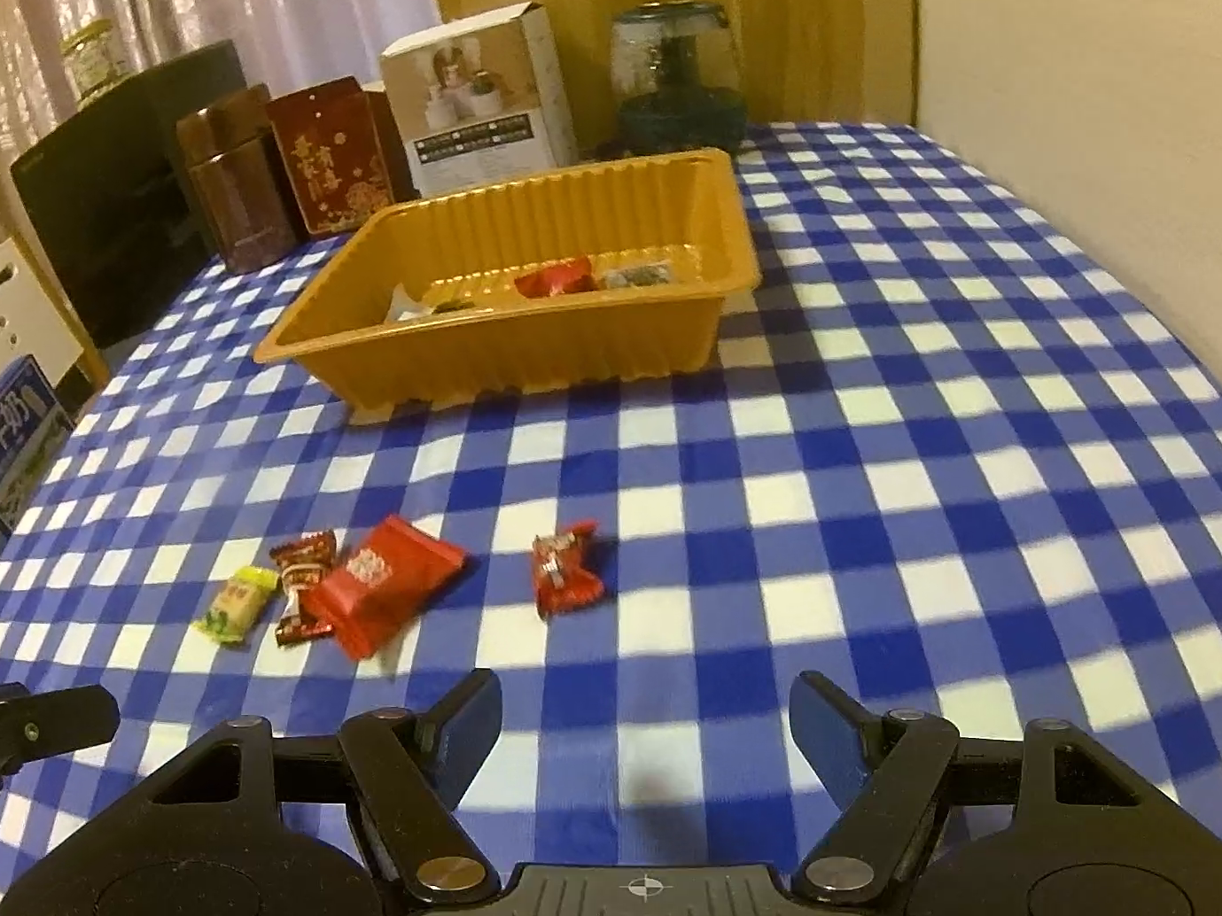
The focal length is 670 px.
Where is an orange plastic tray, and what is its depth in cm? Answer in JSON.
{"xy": [505, 354], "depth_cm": 32.9}
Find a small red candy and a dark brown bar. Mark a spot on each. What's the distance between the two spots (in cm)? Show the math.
Small red candy: pixel (567, 578), depth ≈ 24.7 cm
Dark brown bar: pixel (303, 586), depth ≈ 26.2 cm
Difference in the image plane ≈ 12.1 cm
Depth difference = 26.2 − 24.7 = 1.5 cm
Total distance = √(difference in the image plane² + depth difference²) = √(12.1² + 1.5²) = 12.2 cm
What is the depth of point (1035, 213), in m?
0.440
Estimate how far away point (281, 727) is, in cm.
23.0
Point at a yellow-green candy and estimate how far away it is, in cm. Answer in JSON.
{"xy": [237, 607], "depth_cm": 26.2}
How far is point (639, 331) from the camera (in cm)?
31.3
